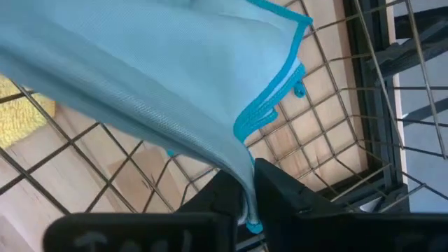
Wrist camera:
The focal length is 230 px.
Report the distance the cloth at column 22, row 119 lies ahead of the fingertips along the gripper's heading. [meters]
0.054 meters
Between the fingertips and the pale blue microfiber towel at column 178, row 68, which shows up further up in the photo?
the pale blue microfiber towel at column 178, row 68
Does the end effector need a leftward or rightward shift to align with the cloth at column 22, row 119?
left
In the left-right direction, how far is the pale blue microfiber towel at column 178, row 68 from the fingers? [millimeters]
left: 40 millimeters
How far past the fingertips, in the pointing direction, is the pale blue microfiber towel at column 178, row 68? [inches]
1.9 inches
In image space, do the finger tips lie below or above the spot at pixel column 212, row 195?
above
